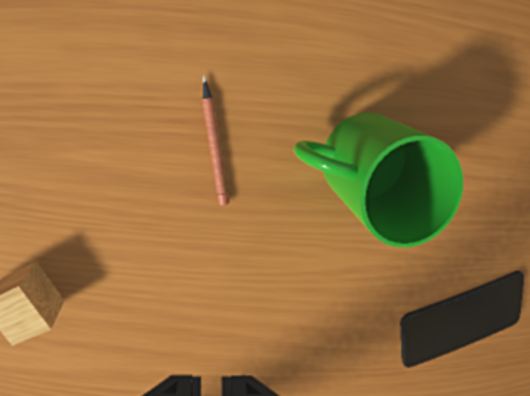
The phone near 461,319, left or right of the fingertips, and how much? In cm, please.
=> Around 26.0 centimeters right.
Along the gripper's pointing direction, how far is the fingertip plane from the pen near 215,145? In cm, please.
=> Estimated 25.5 centimeters.
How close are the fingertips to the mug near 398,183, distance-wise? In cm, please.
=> The fingertips are 30.4 centimeters from the mug near 398,183.
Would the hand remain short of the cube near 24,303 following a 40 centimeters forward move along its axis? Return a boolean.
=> false
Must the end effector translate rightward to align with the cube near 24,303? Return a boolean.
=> false
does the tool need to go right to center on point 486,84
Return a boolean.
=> true
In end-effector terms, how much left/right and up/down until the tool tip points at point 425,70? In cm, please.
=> Needs 17.8 centimeters right and 6.1 centimeters up to point at point 425,70.
